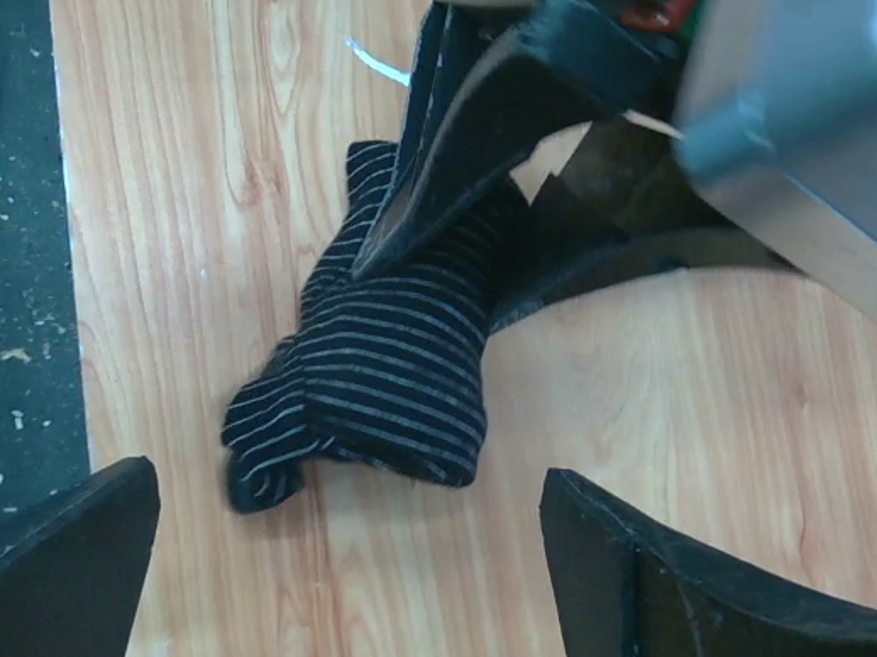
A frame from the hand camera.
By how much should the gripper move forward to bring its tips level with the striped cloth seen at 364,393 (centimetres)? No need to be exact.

4 cm

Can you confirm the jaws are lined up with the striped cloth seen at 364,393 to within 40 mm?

yep

